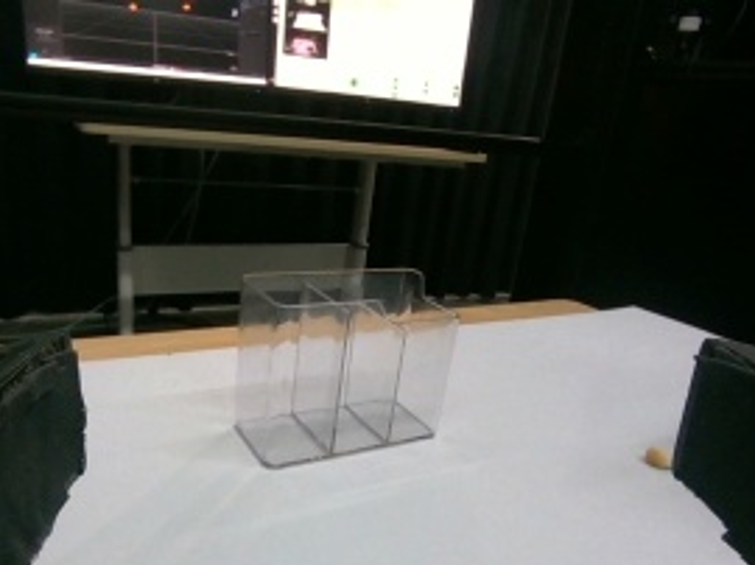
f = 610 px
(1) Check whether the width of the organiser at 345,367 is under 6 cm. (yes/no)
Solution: No
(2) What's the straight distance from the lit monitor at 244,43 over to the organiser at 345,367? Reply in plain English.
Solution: Measured point to point, the lit monitor at 244,43 and the organiser at 345,367 are 1.520 m apart.
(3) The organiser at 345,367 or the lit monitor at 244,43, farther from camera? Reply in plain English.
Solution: Of the organiser at 345,367 and the lit monitor at 244,43, the more distant from the viewpoint is the lit monitor.
